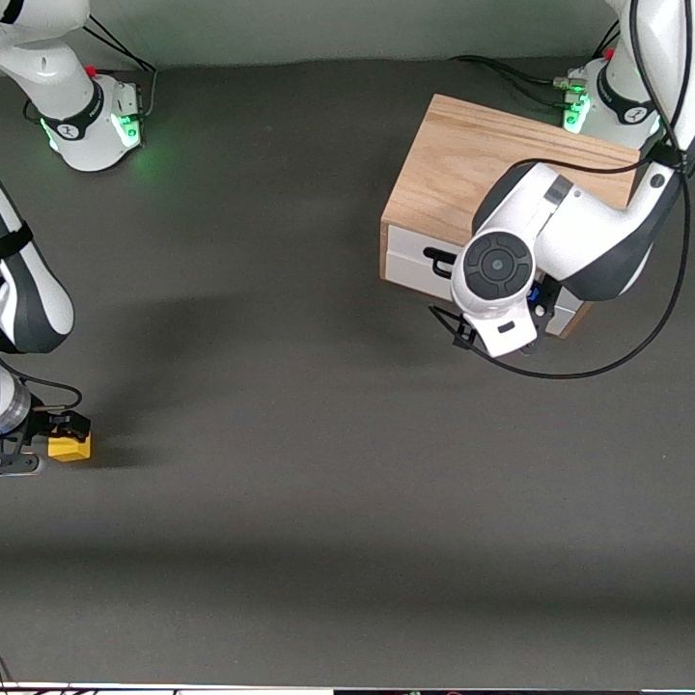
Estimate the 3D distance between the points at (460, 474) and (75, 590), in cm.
63.8
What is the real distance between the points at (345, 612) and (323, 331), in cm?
46.6
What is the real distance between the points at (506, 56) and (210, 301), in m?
0.80
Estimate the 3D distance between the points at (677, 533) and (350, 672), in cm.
54.6
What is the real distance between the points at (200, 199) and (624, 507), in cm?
93.6
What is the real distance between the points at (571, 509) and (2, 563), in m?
0.91
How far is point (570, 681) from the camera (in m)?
0.92
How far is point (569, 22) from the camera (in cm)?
126.1
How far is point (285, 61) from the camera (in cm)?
133.9
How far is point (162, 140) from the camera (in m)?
1.29
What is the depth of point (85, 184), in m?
1.26
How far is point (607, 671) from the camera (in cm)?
92.2
